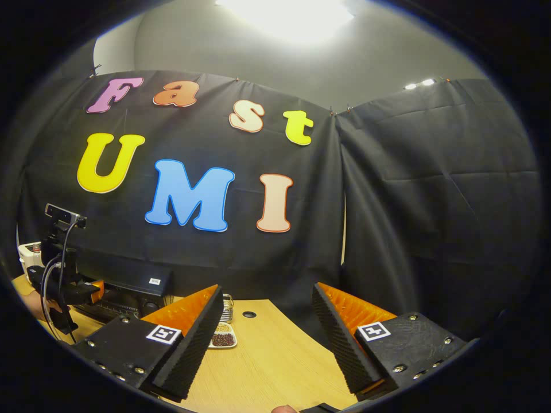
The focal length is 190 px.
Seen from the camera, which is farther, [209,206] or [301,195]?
[301,195]

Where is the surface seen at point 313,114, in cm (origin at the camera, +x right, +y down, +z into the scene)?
(24.6, -65.4, 101.0)

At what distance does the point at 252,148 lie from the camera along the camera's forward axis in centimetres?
80.3

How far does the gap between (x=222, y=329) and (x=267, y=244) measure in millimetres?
444

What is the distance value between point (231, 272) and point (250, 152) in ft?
1.969

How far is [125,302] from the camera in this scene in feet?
0.925

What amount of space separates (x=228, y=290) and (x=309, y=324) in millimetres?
486

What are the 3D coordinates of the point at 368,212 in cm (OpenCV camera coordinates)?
(44.3, 3.1, 80.3)

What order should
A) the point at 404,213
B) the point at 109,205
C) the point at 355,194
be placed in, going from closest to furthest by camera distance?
the point at 109,205 → the point at 404,213 → the point at 355,194

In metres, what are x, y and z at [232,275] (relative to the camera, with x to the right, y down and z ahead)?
(-0.177, 0.330, 0.712)

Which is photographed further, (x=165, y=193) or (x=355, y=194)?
(x=355, y=194)

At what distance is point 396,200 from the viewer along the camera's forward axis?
70.4 cm

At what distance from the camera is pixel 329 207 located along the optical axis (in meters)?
0.902

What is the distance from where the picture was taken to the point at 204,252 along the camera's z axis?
2.214 ft

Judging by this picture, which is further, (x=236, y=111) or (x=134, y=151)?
(x=236, y=111)

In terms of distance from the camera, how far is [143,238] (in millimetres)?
580

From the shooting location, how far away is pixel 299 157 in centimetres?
90.6

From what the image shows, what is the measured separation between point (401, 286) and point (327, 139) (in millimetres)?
961

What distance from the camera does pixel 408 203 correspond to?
652 millimetres

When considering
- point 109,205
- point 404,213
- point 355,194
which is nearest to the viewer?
point 109,205

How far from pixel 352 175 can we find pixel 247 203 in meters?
0.579

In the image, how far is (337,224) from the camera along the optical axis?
35.49 inches

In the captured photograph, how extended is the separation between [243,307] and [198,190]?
57.1 cm
